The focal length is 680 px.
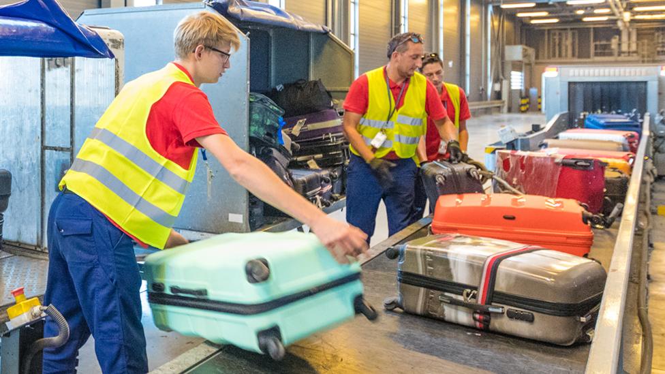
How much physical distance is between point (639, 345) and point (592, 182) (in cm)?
140

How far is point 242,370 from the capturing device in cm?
191

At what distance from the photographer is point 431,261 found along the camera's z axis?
2.37 meters

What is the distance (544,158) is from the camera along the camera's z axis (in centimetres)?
439

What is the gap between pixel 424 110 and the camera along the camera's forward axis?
424cm

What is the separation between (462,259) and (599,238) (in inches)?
76.8

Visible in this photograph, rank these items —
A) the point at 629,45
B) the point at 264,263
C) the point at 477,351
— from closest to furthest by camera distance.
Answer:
the point at 264,263
the point at 477,351
the point at 629,45

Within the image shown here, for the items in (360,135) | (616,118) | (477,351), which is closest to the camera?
(477,351)

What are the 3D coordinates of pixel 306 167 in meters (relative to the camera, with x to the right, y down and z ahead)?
(-0.21, -0.15, 5.48)

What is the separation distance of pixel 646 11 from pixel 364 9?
64.8 ft

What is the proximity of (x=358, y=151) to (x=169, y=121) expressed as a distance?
2.17 metres

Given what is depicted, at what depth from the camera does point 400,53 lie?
13.1ft

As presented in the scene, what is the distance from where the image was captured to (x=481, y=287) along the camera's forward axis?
224cm

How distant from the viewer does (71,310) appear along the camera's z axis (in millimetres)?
2123

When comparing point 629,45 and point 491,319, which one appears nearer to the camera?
point 491,319

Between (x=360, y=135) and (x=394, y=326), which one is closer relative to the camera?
(x=394, y=326)

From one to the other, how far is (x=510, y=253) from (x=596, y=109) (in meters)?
8.98

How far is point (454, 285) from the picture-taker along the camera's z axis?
2.30 meters

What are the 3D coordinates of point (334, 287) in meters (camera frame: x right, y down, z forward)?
(0.00, 0.28, 1.92)

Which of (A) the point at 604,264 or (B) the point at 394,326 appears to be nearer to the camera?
(B) the point at 394,326

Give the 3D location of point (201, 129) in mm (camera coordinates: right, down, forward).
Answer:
(-358, -158, 1856)

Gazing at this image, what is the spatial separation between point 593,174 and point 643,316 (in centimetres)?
120

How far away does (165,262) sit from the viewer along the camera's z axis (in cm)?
193
